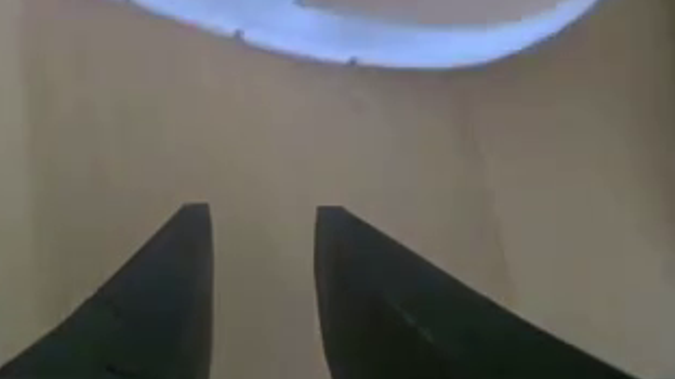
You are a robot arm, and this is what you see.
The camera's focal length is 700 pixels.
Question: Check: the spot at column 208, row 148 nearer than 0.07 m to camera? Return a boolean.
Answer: False

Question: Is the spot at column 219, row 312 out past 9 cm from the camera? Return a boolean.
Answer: True

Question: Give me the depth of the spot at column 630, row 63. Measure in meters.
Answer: Approximately 0.173 m

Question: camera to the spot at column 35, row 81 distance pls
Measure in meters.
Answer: Approximately 0.143 m

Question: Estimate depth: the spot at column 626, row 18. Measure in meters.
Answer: Approximately 0.174 m

